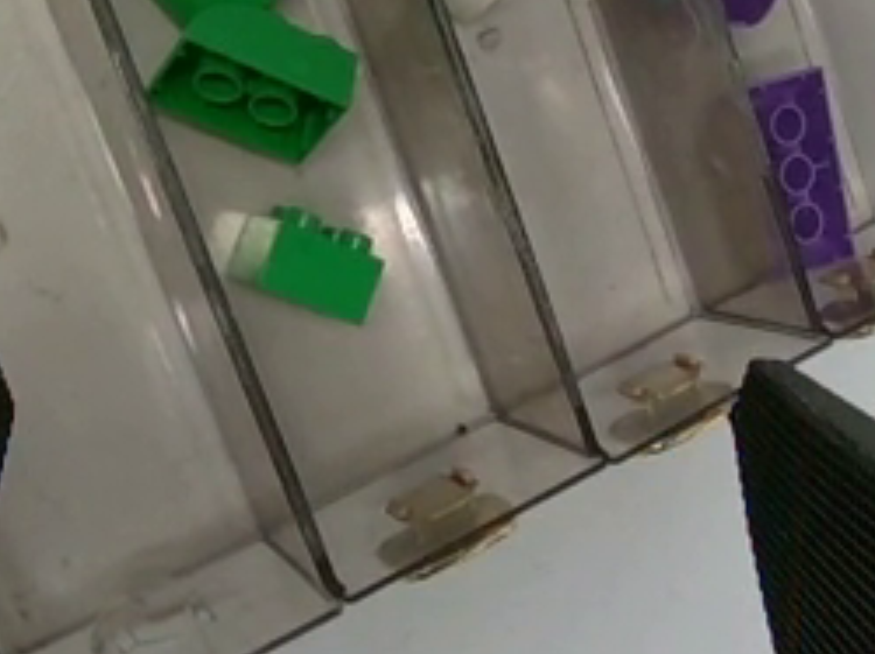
Prompt: Turn the image upside down: which of the dark green lego at x=257, y=82 or the green brick at x=295, y=257 would now appear lower?
Response: the dark green lego

Prompt: Discarding the one that sits higher in the picture, which of the dark green lego at x=257, y=82 or the green brick at x=295, y=257 is kept?
Response: the green brick

Prompt: If we cropped this photo down to only its left half, would the green brick at x=295, y=257 still be in it?
Response: yes

